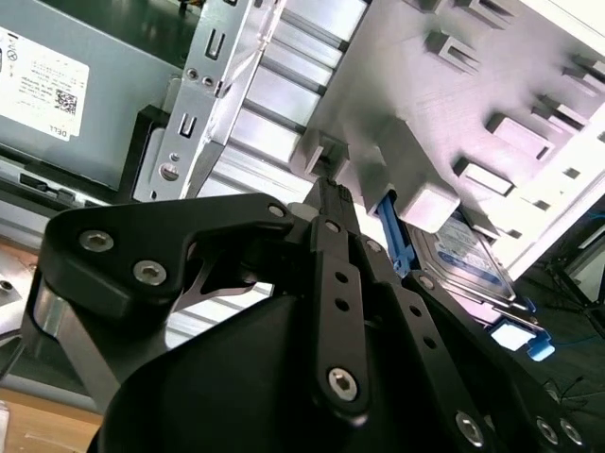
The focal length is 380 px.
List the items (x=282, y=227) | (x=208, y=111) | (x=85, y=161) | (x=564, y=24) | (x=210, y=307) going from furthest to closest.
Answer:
(x=210, y=307), (x=564, y=24), (x=85, y=161), (x=208, y=111), (x=282, y=227)

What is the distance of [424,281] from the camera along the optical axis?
123mm

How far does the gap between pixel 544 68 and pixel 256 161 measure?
0.260 meters

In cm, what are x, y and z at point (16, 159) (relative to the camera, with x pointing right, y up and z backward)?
(-14.7, 3.3, -19.1)

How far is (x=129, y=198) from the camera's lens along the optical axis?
19.5 centimetres

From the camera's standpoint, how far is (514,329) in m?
0.250

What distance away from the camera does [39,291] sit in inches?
2.99

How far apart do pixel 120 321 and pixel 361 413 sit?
0.047 meters

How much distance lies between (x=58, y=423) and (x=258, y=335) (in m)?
0.943

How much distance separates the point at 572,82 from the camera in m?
0.309

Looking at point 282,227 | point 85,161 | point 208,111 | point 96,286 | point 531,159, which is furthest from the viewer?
point 531,159

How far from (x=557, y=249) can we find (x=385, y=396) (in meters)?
1.554

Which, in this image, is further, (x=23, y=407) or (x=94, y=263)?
(x=23, y=407)

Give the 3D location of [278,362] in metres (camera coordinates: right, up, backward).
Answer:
(-0.004, -0.026, -0.071)

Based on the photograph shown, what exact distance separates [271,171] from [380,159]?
0.346 feet

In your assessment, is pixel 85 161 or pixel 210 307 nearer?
pixel 85 161

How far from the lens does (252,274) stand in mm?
112

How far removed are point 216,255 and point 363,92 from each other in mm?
263

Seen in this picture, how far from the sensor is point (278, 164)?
365 millimetres

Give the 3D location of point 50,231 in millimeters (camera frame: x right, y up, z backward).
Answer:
(-48, -1, -71)

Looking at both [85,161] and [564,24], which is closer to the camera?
[85,161]

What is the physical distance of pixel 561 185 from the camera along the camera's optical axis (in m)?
0.367

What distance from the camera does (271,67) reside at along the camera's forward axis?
31.7 cm
